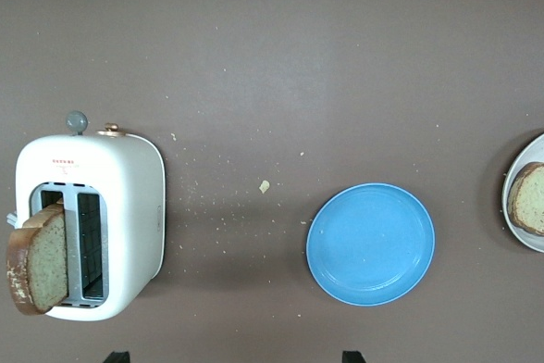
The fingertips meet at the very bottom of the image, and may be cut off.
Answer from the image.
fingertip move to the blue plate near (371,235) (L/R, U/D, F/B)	Right: 18.5 cm; up: 0.7 cm; forward: 40.3 cm.
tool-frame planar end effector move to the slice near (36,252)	Left: 21.8 cm; up: 1.5 cm.
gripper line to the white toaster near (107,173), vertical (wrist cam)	Up: 9.6 cm.
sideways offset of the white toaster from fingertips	Left: 15.8 cm.
